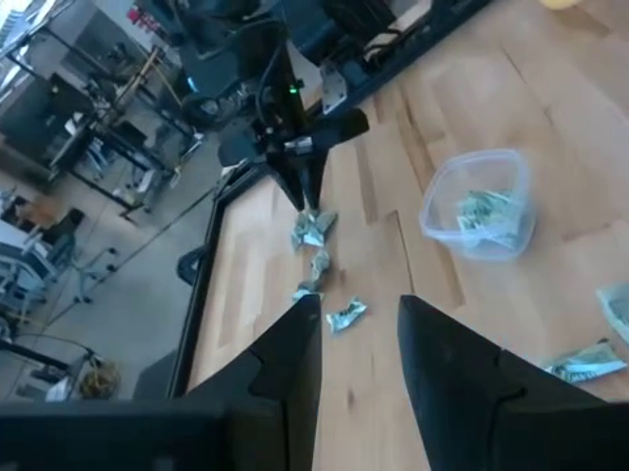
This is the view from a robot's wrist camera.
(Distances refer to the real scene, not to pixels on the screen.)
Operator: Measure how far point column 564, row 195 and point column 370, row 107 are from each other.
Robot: 38.8 centimetres
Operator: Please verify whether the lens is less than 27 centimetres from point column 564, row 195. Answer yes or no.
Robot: No
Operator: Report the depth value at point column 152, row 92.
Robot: 429.1 centimetres
